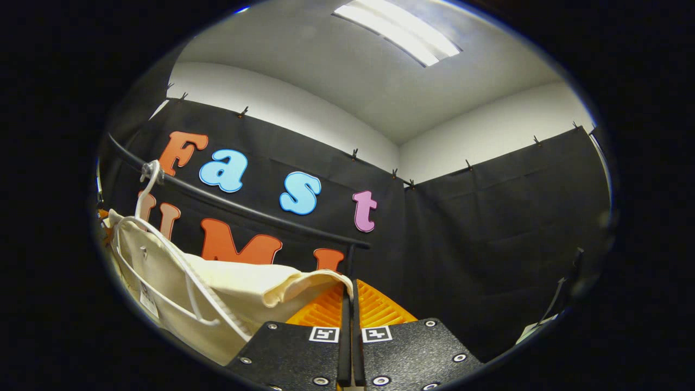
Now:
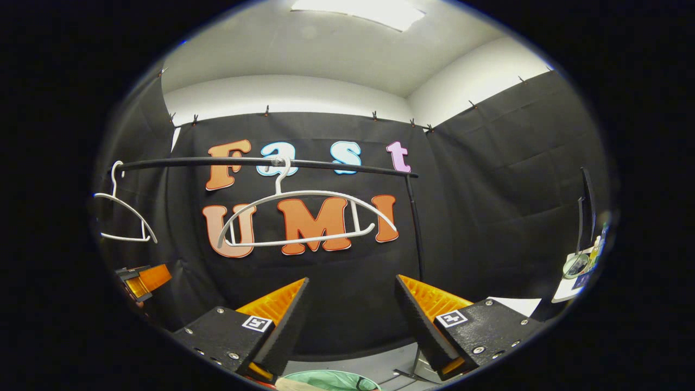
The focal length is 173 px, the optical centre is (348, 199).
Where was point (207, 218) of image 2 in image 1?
[138, 203]
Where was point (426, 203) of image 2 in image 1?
[378, 268]
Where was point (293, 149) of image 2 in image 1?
[245, 164]
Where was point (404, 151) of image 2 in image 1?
[373, 204]
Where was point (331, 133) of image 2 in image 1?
[296, 159]
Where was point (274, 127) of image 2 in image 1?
[240, 133]
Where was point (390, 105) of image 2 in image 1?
[378, 148]
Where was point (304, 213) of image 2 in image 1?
[228, 241]
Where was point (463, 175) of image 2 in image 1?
[433, 244]
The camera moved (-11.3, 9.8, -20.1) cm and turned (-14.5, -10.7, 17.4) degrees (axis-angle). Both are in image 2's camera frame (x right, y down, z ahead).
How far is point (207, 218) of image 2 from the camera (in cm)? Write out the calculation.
Same point in image 1: (138, 203)
Lens distortion: too large to triangulate
Depth ≈ 74.2 cm
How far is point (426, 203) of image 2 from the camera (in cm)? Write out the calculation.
Same point in image 1: (378, 268)
Lens distortion: too large to triangulate
Depth ≈ 124.8 cm
